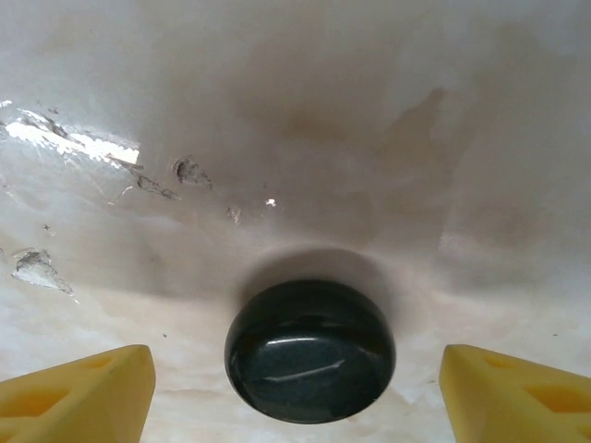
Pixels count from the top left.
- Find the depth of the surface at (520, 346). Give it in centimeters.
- ~12.1 centimeters
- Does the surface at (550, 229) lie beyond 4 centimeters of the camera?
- yes
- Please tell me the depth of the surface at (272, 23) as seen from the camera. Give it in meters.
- ~0.072 meters
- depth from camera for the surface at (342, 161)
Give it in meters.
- ~0.087 meters
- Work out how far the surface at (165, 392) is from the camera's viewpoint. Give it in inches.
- ~5.2 inches
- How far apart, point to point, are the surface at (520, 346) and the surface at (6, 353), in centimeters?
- ~17.2 centimeters
